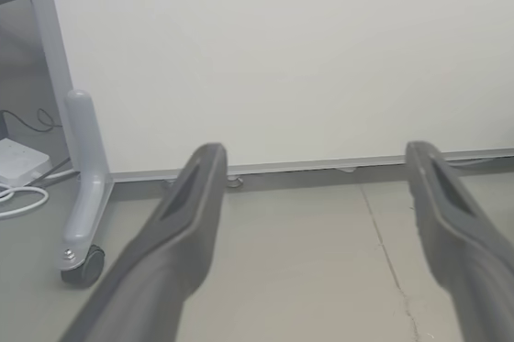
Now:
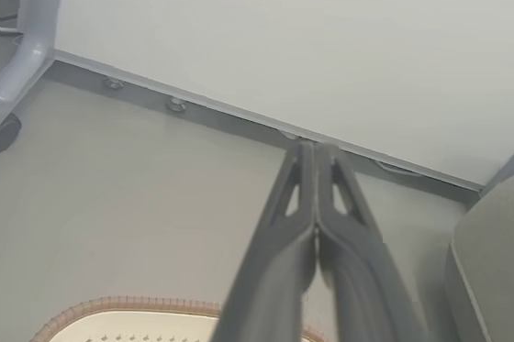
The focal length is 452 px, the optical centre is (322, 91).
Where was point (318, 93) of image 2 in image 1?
[359, 121]
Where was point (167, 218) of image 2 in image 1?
[261, 292]
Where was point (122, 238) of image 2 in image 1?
[225, 326]
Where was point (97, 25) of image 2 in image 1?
[138, 138]
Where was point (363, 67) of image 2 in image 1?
[390, 79]
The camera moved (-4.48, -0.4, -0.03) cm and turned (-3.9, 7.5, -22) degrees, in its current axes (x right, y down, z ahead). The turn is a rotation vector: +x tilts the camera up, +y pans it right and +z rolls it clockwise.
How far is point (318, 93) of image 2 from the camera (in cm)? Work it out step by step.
In image 1: (359, 121)
Lens distortion: small
Corrected for the turn = (359, 121) rotated by (3.9, -7.5, 22) degrees = (293, 91)
Shift in x = 293 - 318 = -25 px
Pixels from centre = 293 - 322 = -29 px
Depth = (focal length × move right - pixels from centre × move ahead) / shift = (452 × (-4.48) - (-29) × (-0.03)) / (-25) = (-2024.96 - 0.87) / (-25) = -2025.83 / (-25) = 81.0 cm
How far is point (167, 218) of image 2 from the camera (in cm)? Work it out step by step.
In image 1: (261, 292)
Lens distortion: small
Corrected for the turn = (261, 292) rotated by (3.9, -7.5, 22) degrees = (136, 215)
Shift in x = 136 - 167 = -31 px
Pixels from centre = 136 - 322 = -186 px
Depth = (focal length × move right - pixels from centre × move ahead) / shift = (452 × (-4.48) - (-186) × (-0.03)) / (-31) = (-2024.96 - 5.58) / (-31) = -2030.54 / (-31) = 65.5 cm
